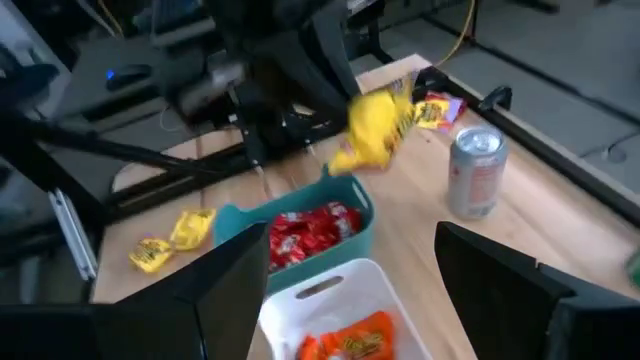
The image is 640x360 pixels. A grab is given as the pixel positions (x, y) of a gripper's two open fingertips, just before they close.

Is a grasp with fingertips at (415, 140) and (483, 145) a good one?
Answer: No

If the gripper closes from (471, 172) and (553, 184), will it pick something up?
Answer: No

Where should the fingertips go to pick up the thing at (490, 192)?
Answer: [[441, 156], [514, 164]]

